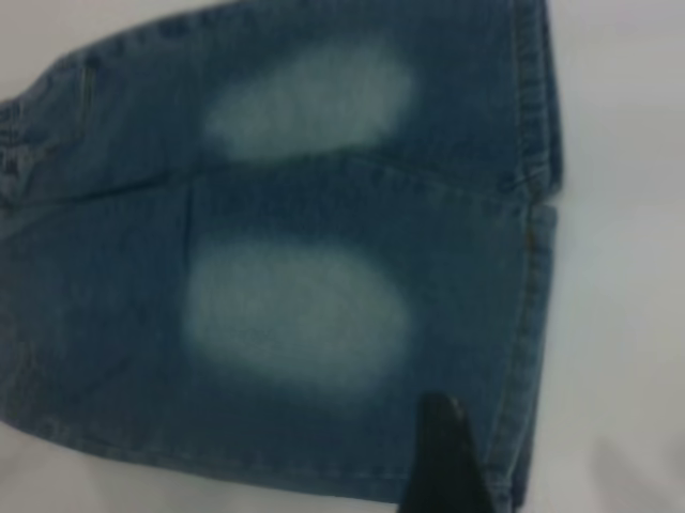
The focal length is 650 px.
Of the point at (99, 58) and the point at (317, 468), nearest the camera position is the point at (317, 468).
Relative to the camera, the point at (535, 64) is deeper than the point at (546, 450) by 7.3 cm.
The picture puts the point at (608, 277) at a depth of 39.3 cm.
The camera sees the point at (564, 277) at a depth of 40.1 cm.
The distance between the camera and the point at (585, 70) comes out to 43.8 cm.
